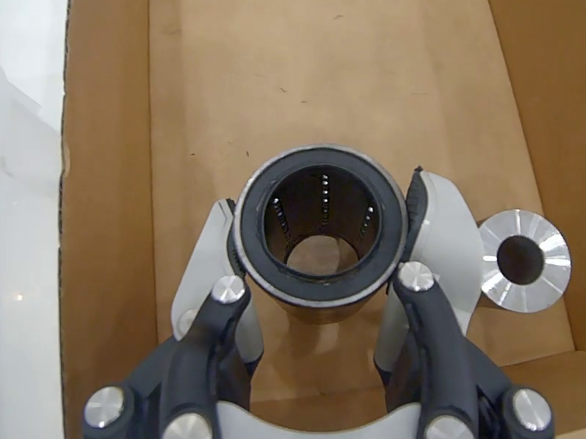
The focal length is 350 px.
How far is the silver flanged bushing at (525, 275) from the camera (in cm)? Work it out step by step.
Actual span ~ 3.8 cm
Endpoints: (524, 210), (527, 312)
Span in the image = sqrt((527 - 524)**2 + (312 - 210)**2) = 102 px
Distance from the camera = focal length * actual span / span in the image = 350 * 3.8 / 102 = 13.0 cm
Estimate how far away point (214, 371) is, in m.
0.071
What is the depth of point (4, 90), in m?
0.191
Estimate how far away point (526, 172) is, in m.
0.189
